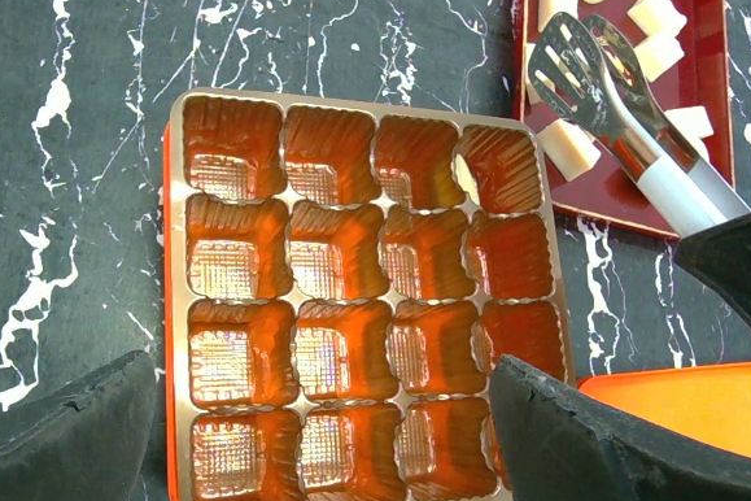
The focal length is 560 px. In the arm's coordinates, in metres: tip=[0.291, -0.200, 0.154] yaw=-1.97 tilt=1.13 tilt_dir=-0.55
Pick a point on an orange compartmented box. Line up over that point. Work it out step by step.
Orange compartmented box: pixel (365, 270)
Going straight down, the gripper lands at: (247, 395)
Offset right in the image ≈ 0.054 m
Offset up in the image ≈ 0.061 m
Image right, in the arm's axes = (cos(yaw), sin(yaw)) = (cos(-1.97), sin(-1.97)) = (-0.389, -0.921)
Image up, in the arm's axes = (-sin(yaw), cos(yaw)) = (0.921, -0.389)
Move = offset right × image right + offset up × image up = 0.054 × (-0.389, -0.921) + 0.061 × (0.921, -0.389) = (0.035, -0.073) m
Goal = tip + move = (0.291, -0.200) + (0.035, -0.073) = (0.326, -0.273) m
Length of the move = √(0.035² + (-0.073)²) = 0.081 m
Already lined up (within 0.02 m)? 0.081 ≥ 0.02, so no
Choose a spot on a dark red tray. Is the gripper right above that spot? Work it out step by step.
Dark red tray: pixel (601, 195)
Going straight down, the gripper lands at: (247, 395)
Offset right in the image ≈ 0.225 m
Offset up in the image ≈ 0.133 m
Image right, in the arm's axes = (cos(yaw), sin(yaw)) = (cos(-1.97), sin(-1.97)) = (-0.389, -0.921)
Image up, in the arm's axes = (-sin(yaw), cos(yaw)) = (0.921, -0.389)
Move = offset right × image right + offset up × image up = 0.225 × (-0.389, -0.921) + 0.133 × (0.921, -0.389) = (0.035, -0.259) m
Goal = tip + move = (0.291, -0.200) + (0.035, -0.259) = (0.326, -0.459) m
Length of the move = √(0.035² + (-0.259)²) = 0.261 m
Lined up (within 0.02 m)? 0.261 ≥ 0.02, so no
